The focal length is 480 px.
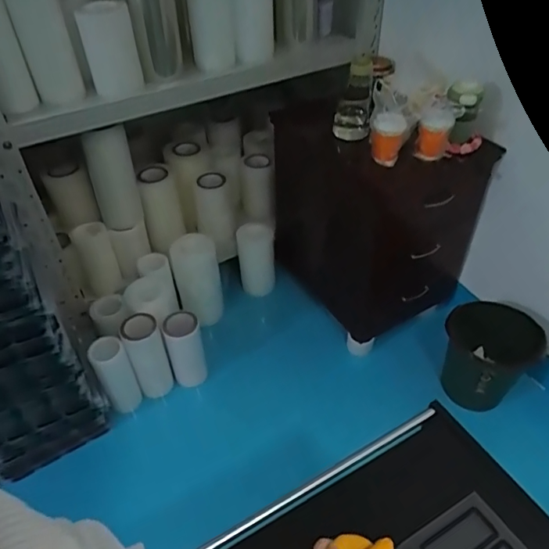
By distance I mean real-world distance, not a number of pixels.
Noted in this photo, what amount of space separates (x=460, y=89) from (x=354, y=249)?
62.2cm

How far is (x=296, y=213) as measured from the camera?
1.720 metres

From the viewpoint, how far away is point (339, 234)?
167.6 centimetres

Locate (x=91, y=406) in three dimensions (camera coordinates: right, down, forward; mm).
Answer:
(-507, 366, 1324)

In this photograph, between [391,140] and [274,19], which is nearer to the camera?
[391,140]

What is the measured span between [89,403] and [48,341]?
0.287 m

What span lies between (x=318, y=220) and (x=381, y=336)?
461mm

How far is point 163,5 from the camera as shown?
126.5 cm

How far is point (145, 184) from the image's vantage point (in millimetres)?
1737

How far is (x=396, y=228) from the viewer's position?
1545 mm

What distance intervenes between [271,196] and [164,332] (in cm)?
70.8

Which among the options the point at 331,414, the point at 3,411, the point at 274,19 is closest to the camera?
the point at 3,411

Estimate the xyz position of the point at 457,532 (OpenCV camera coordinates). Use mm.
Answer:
(186, 261, 484)

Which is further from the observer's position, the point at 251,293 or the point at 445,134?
the point at 251,293

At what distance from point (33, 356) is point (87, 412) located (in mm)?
282

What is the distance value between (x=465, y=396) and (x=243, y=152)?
123.8 cm

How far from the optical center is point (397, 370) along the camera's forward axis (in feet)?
6.001

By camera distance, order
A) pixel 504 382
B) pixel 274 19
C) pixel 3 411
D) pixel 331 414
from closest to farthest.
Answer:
pixel 3 411 → pixel 504 382 → pixel 274 19 → pixel 331 414

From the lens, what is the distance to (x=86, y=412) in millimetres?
1327

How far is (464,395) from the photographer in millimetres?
1473

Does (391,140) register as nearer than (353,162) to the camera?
Yes

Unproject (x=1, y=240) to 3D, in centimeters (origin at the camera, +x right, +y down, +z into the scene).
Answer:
(-52.3, -6.5, 91.5)

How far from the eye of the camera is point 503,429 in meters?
1.632
